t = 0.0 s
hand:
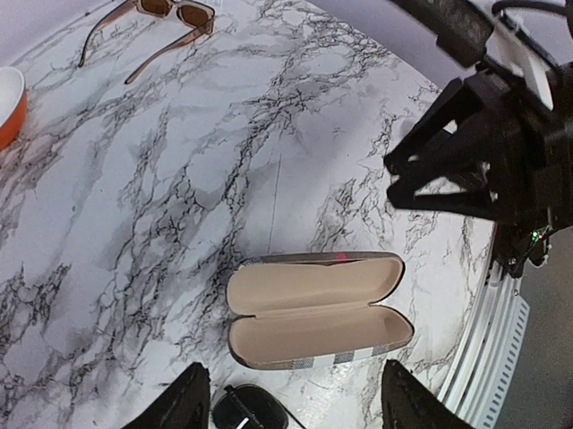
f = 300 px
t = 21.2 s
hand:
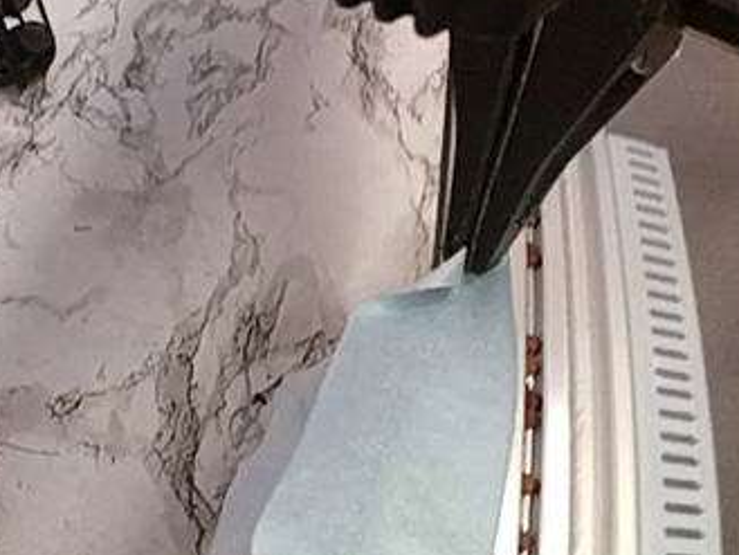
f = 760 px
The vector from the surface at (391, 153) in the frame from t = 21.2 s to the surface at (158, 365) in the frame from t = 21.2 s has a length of 15.6 cm.
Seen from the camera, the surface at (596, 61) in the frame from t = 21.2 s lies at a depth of 13.9 cm.
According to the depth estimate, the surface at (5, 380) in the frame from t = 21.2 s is 26.2 cm from the camera.
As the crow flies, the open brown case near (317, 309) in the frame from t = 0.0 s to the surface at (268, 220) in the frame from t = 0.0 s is 9.6 cm.
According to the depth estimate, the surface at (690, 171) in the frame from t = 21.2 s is 39.9 cm from the camera.
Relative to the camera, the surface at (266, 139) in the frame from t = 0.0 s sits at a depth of 32.3 cm.
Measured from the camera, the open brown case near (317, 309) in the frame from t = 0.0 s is 26.6 cm away.
